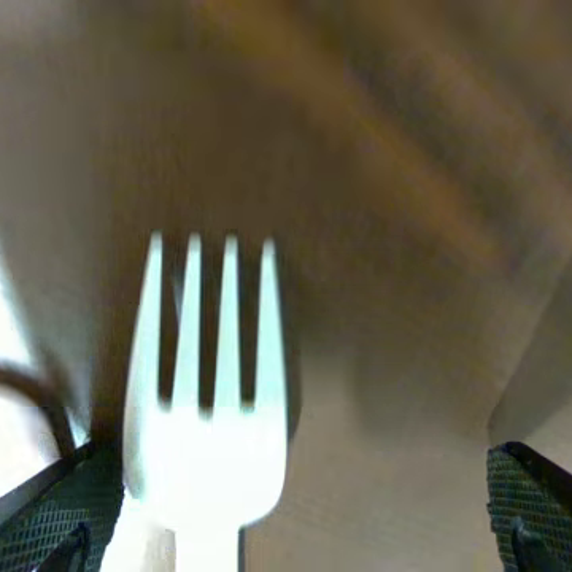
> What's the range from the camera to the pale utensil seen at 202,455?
About 0.088 metres
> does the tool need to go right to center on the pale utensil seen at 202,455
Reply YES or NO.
NO
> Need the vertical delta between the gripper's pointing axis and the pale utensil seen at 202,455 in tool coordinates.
0.007 metres up
